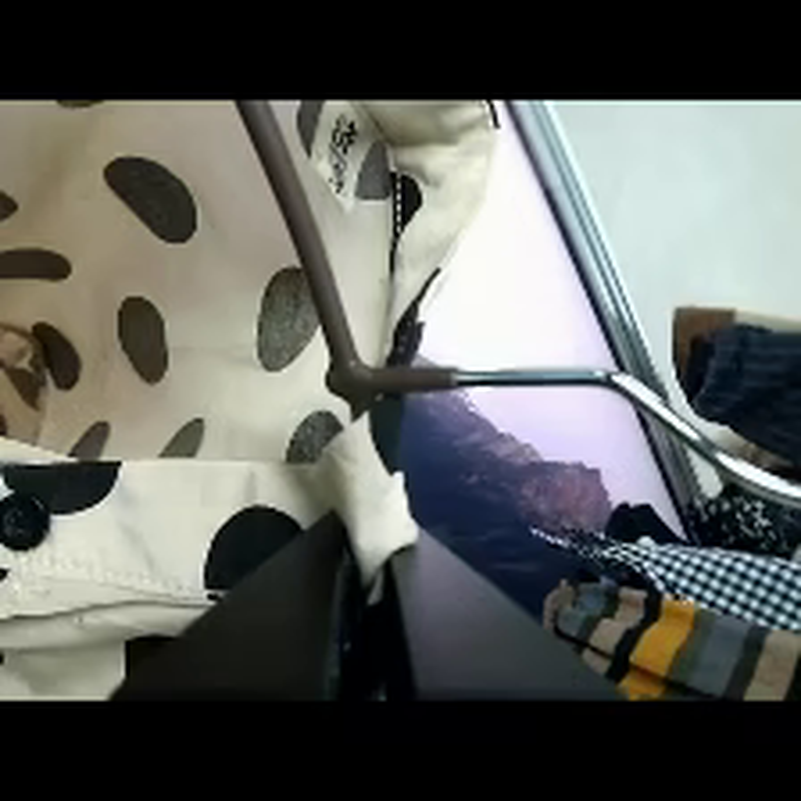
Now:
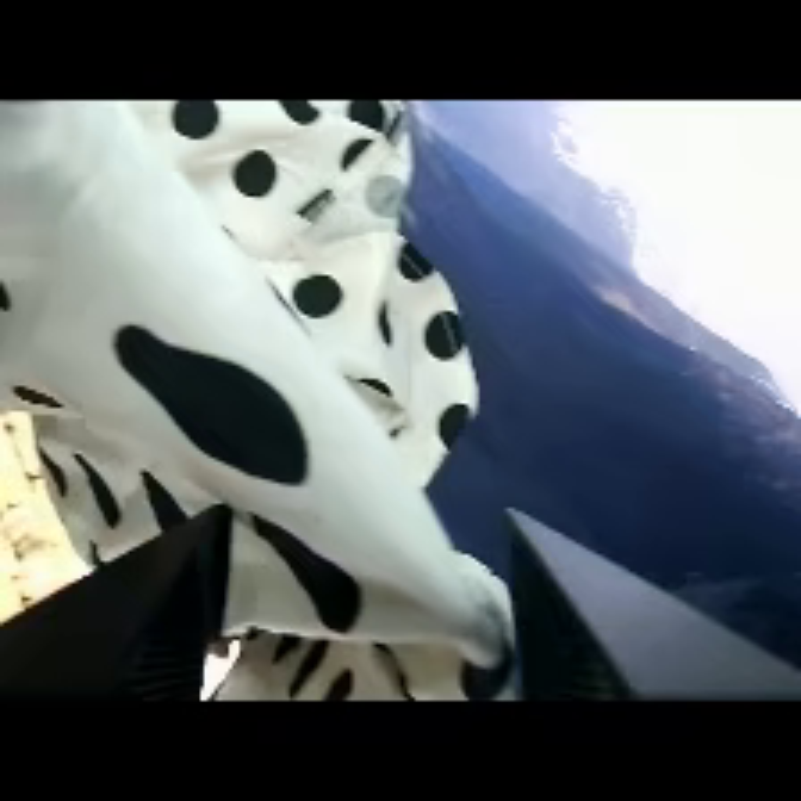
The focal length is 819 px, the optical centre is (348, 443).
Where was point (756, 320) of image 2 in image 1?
[444, 338]
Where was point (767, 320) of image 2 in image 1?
[452, 337]
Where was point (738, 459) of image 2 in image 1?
[437, 459]
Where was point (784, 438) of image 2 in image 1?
[468, 435]
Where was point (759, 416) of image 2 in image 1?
[450, 420]
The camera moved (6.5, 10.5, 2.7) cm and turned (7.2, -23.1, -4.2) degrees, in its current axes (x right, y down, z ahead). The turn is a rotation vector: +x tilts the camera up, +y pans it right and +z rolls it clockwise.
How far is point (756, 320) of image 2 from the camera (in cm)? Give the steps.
Match in image 1: (444, 338)
Lens distortion: small
Without the rotation = (444, 338) rotated by (-7.2, 23.1, 4.2) degrees = (819, 457)
Shift in y = 457 − 320 = 137 px
Pixels from centre = 457 − 443 = 14 px
Depth = (focal length × move down − pixels from centre × move ahead) ÷ shift = (819 × 10.5 − 14 × 2.7) ÷ 137 = (8599.5 − 37.8) ÷ 137 = 8561.7 ÷ 137 = 62.5 cm
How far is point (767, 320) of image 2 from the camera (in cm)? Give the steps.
Match in image 1: (452, 337)
Lens distortion: small
Without the rotation = (452, 337) rotated by (-7.2, 23.1, 4.2) degrees = (830, 456)
Shift in y = 456 − 320 = 136 px
Pixels from centre = 456 − 443 = 13 px
Depth = (focal length × move down − pixels from centre × move ahead) ÷ shift = (819 × 10.5 − 13 × 2.7) ÷ 136 = (8599.5 − 35.1) ÷ 136 = 8564.4 ÷ 136 = 63.0 cm
